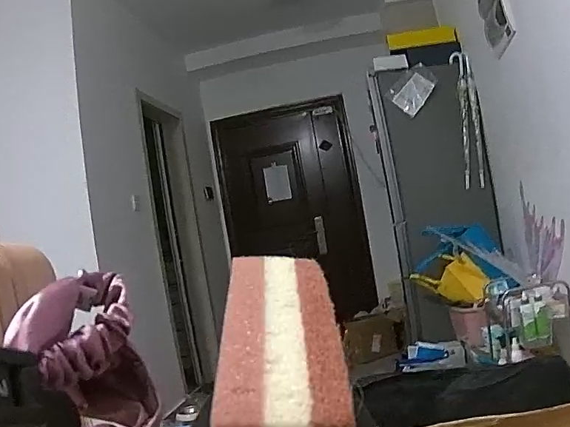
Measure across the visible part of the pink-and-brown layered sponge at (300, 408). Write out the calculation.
Actual size ~ 2.8 cm
Edge pixels: (212, 408), (352, 408)
Size in the image = 352 - 212 = 140 px
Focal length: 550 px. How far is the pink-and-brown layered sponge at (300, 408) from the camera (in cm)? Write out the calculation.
Depth = focal length * actual size / size in the image = 550 * 2.8 / 140 = 11.0 cm
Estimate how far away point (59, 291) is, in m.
0.20
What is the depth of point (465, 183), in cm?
275.7
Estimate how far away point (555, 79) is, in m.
1.48
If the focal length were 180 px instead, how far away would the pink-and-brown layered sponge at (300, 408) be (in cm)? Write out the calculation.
Depth = focal length * actual size / size in the image = 180 * 2.8 / 140 = 3.6 cm
